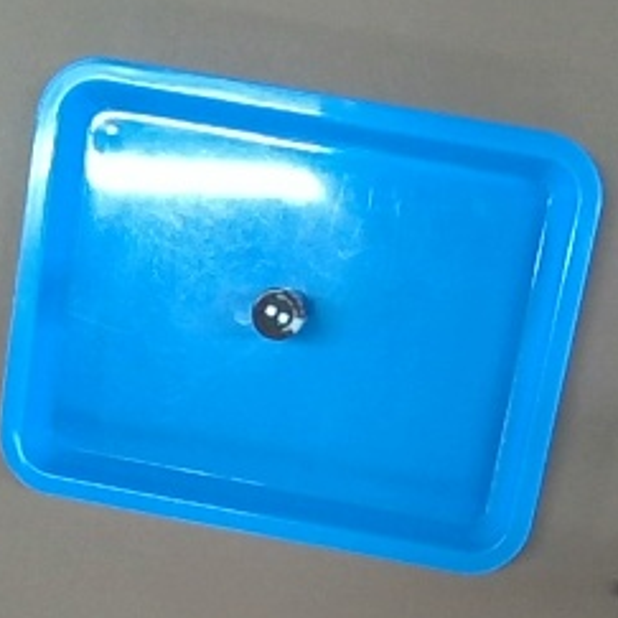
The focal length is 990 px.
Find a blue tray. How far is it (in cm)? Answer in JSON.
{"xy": [385, 433], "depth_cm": 62.1}
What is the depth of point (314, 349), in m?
0.615
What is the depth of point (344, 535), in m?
0.608
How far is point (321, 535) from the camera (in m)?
0.610
